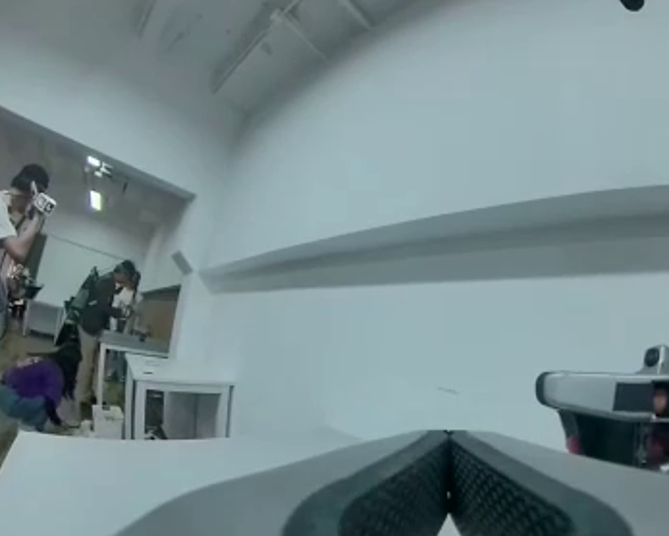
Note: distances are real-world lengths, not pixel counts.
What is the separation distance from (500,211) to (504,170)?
0.116m

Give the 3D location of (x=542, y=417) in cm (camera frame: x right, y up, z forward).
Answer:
(49.4, -38.6, 54.3)

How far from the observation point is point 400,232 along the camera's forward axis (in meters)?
0.950

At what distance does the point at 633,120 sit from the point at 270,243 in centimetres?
153.6

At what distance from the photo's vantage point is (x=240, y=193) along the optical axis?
2.270m

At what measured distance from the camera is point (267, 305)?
5.727 feet

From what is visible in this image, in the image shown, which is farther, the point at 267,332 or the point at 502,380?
the point at 267,332

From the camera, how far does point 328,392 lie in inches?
46.06

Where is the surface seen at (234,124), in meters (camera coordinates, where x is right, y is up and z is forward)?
(-1.067, 1.418, 2.920)

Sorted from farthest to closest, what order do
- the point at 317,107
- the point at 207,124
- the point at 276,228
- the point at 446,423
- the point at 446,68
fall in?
the point at 207,124
the point at 317,107
the point at 276,228
the point at 446,68
the point at 446,423

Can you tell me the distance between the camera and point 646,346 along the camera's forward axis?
38.9 centimetres

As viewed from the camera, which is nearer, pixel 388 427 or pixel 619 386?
pixel 619 386

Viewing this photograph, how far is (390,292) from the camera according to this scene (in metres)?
1.047

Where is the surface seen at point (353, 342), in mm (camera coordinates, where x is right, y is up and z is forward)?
(67, -288, 1129)

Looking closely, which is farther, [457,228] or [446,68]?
[446,68]

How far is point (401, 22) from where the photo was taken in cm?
142.3

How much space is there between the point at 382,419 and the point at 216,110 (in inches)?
122.61

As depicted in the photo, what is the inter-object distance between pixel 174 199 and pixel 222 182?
3.134ft

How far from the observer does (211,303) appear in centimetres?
256.0

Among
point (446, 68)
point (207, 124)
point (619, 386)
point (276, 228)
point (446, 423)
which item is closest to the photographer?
point (619, 386)

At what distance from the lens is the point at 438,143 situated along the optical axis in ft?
2.883

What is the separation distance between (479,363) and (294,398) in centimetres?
93.3

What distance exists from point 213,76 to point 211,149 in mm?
769
